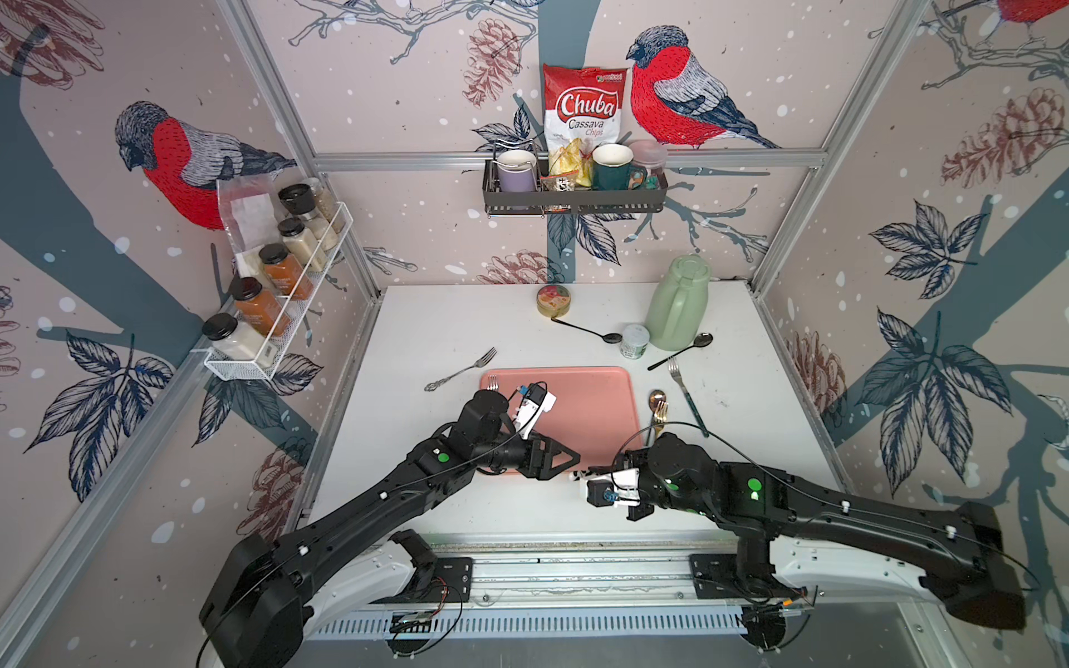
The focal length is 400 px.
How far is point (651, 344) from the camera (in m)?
1.10
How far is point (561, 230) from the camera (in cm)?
116.1
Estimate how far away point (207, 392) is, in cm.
67.5
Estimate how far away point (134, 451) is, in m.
0.53
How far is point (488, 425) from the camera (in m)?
0.60
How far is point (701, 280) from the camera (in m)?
0.92
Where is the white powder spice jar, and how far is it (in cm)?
(233, 340), 61.4 cm
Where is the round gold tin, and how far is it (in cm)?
(553, 301), 115.6 cm
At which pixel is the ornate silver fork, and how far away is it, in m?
(477, 364), 1.062 m
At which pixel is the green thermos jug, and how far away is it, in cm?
(677, 307), 91.9 cm
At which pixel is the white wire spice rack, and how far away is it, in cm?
(250, 352), 63.3 cm
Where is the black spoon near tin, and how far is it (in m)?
(609, 337), 1.114 m
